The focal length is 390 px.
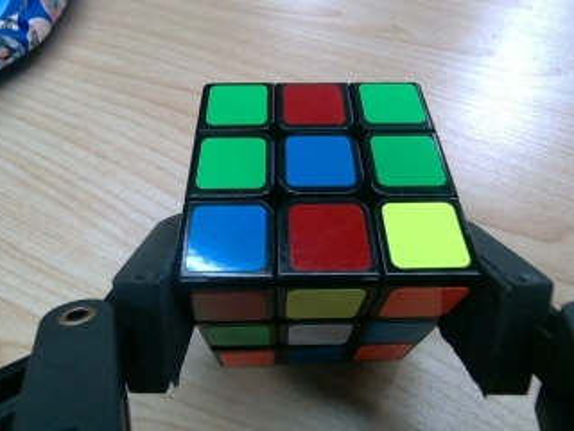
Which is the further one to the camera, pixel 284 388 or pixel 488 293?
pixel 284 388

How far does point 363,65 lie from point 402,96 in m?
0.122

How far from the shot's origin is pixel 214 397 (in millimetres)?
110

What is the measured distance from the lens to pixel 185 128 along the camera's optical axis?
17.0cm

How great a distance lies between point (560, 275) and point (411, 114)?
0.302 ft

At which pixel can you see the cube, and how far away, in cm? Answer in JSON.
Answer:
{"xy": [323, 205], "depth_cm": 7.2}

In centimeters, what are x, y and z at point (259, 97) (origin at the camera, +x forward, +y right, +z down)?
(8.5, -0.6, -2.6)

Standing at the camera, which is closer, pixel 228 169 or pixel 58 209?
pixel 228 169

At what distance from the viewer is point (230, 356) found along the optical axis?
0.349ft

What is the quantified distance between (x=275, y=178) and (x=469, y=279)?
0.128ft

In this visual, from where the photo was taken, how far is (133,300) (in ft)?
0.209

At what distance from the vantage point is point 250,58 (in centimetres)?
20.0

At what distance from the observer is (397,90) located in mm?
87

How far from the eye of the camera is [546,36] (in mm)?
213

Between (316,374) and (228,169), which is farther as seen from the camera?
(316,374)

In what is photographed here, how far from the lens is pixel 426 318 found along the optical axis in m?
0.079

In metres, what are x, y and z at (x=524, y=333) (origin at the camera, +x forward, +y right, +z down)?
(0.066, 0.040, 0.020)

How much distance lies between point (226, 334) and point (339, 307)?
0.083ft
